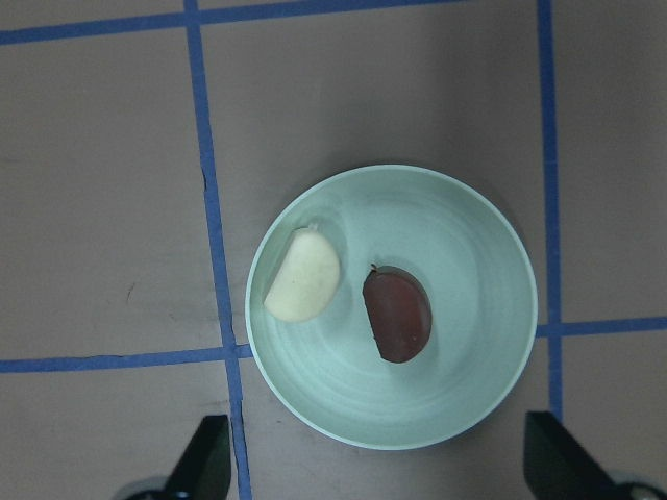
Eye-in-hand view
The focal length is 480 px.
Q: Give the horizontal offset in the image from the fingertips to the pale green plate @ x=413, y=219.
A: Right: 42 mm.
Q: Quick check: fingertips to the pale green plate, along the approach axis, how far?
A: About 191 mm.
Q: Please tell me how far I should go up or down in the gripper's frame to center on the pale green plate.
A: Up: 61 mm.
